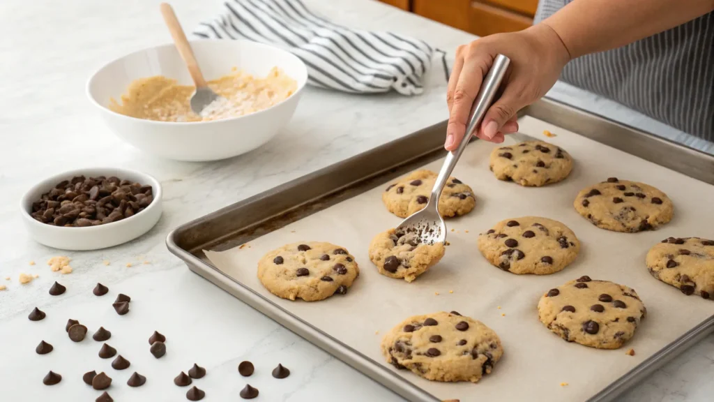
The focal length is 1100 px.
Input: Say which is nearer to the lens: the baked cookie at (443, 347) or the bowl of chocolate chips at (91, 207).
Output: The closer one is the baked cookie.
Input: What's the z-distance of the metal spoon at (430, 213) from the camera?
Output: Estimated at 87.8 centimeters.
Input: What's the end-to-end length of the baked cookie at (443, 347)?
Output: My estimate is 8.2 centimeters.
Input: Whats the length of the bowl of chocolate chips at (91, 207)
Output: Around 11.0 centimeters long.
